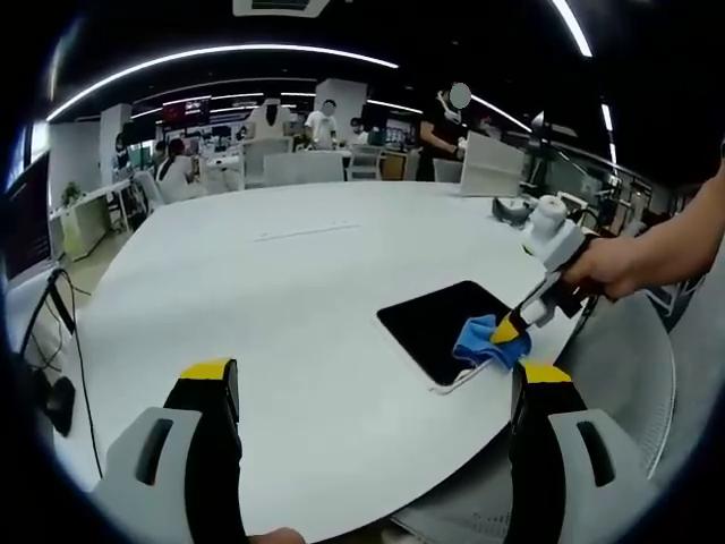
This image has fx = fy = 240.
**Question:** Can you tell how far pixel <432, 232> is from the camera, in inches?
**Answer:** Around 28.2 inches

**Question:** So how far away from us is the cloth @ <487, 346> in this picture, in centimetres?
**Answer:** Around 28.8 centimetres

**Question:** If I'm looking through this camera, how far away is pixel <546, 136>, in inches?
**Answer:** Around 59.2 inches

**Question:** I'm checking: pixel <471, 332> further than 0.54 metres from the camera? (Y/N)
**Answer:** N

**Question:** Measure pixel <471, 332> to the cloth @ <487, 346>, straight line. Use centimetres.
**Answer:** Around 3.2 centimetres

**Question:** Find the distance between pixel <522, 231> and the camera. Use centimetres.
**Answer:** Around 85.1 centimetres

